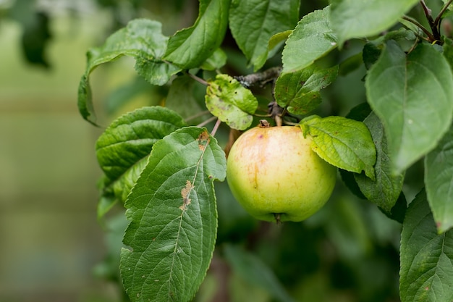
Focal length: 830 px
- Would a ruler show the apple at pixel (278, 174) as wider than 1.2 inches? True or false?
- true
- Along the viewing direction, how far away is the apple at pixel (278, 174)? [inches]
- 18.9 inches
